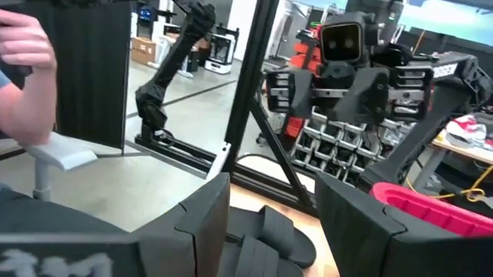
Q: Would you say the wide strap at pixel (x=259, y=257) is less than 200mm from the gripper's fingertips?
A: No.
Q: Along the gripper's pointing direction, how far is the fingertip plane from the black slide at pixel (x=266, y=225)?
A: 27.5cm.
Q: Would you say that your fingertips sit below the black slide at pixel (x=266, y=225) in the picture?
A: No.
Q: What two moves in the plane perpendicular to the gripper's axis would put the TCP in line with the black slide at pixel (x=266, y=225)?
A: Right by 2.2cm, down by 25.1cm.
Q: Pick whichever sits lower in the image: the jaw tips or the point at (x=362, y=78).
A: The jaw tips.
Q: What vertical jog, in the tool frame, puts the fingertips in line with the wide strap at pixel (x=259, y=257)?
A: Down by 26.0cm.
